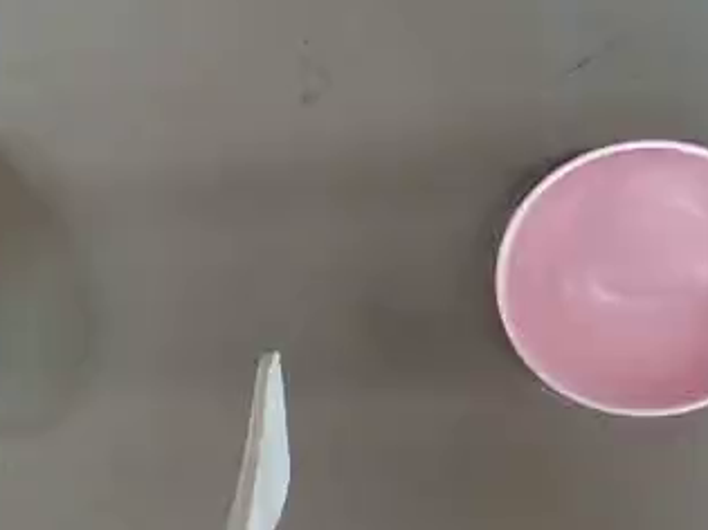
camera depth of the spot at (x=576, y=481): 18.2 in
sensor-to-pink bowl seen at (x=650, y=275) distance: 16.5 in
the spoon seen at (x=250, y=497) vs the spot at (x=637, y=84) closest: the spoon seen at (x=250, y=497)
